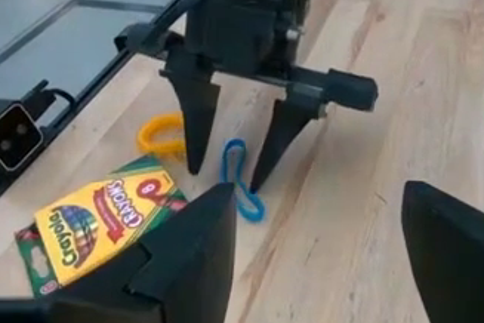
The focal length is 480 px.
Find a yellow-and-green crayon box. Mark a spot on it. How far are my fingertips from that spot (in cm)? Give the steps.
Where the fingertips would meet: pixel (317, 202), depth ≈ 10.9 cm
Yellow-and-green crayon box: pixel (99, 218), depth ≈ 34.1 cm
Forward = object depth - fingertip depth = 34.1 - 10.9 = 23.2 cm
Right of the fingertips ≈ -13.2 cm
Down from the fingertips ≈ 5.2 cm
Distance = √(forward² + right² + down²) = √(23.2² + (-13.2)² + 5.2²) = 27.2 cm
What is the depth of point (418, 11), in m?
0.506
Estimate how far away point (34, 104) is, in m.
0.422
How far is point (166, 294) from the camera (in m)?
0.060
